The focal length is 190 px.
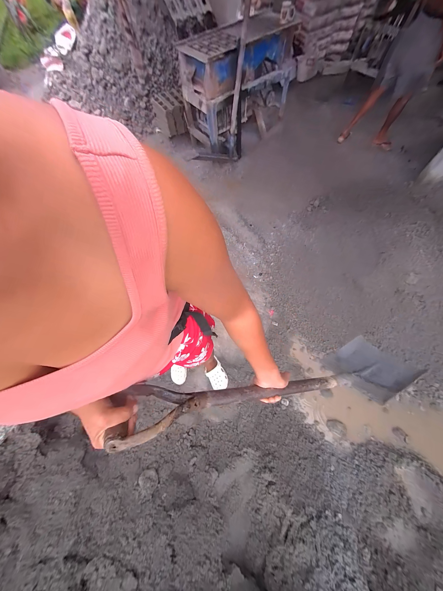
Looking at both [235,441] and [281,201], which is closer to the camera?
[235,441]

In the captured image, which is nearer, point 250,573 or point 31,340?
point 31,340

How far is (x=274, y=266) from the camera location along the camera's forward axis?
1.628m

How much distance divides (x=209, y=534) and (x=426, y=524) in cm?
111.0

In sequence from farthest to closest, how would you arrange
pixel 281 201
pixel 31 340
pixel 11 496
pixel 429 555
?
pixel 281 201 > pixel 429 555 > pixel 11 496 > pixel 31 340

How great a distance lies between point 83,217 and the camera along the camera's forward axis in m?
0.112

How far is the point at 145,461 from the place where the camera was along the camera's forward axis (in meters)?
0.960

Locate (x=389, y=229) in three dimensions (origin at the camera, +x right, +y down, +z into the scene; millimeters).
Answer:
(1003, -396, 1132)

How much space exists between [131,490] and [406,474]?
1498 mm

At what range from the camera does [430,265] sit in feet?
3.175

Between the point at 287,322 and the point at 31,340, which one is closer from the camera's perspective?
the point at 31,340

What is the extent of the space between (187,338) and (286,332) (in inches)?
45.26

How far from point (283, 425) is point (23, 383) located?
131.4cm

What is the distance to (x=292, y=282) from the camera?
4.928ft

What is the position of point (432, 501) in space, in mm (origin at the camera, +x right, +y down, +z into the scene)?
(1114, 1089, 1000)

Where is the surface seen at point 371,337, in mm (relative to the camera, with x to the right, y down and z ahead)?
(980, 277, 1239)

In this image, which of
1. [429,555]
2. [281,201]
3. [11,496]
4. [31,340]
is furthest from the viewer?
[281,201]

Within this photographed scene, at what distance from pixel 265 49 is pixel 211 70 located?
0.564 metres

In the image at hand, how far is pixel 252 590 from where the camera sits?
70.4 centimetres

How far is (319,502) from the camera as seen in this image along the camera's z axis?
0.926 metres

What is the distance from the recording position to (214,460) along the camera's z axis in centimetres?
99.9

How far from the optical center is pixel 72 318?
0.520 ft

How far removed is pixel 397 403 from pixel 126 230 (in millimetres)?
1820
